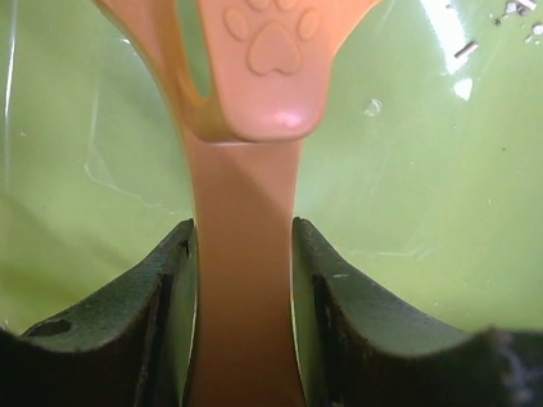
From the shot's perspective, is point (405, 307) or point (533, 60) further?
point (533, 60)

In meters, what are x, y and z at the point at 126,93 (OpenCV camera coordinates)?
(-0.046, -0.035, 0.156)

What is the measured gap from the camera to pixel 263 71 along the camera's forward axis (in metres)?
0.087

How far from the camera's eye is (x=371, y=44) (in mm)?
152

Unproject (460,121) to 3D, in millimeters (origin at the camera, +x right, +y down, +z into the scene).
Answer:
(63, -28, 169)

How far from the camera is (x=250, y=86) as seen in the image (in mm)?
88

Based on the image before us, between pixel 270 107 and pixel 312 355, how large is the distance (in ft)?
0.187

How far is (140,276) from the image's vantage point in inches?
4.01

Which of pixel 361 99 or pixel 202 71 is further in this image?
pixel 361 99

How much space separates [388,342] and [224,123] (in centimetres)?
4.6

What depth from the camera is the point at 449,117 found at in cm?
16.8

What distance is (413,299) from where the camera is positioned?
0.688 feet

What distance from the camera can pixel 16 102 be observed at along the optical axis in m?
0.156

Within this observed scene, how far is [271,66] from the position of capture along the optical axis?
8.7 cm

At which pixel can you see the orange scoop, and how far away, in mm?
(263, 40), 86 mm

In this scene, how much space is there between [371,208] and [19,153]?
0.124m

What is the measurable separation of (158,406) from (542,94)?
5.91 inches

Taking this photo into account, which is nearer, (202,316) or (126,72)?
(202,316)
